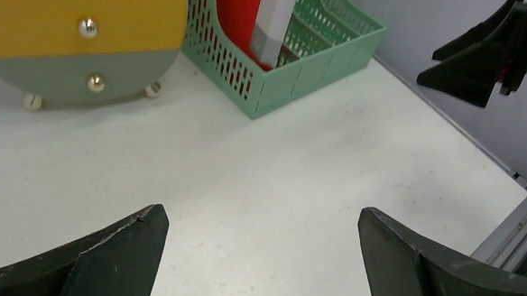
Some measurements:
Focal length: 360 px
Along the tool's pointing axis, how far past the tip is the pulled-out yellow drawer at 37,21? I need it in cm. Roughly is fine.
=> 27
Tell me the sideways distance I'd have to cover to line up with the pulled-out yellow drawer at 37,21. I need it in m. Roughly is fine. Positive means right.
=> -0.24
